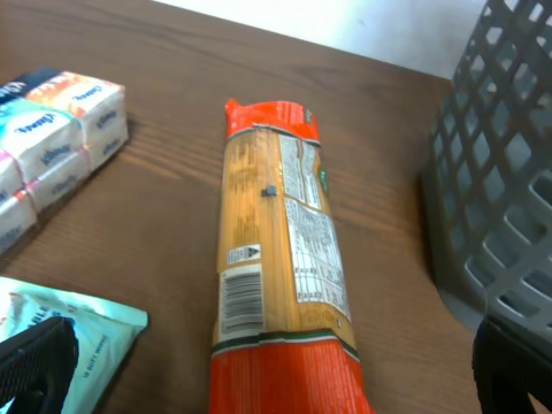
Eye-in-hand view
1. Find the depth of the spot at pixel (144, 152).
Around 12.4 inches.
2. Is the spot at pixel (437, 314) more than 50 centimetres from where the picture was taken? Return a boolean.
False
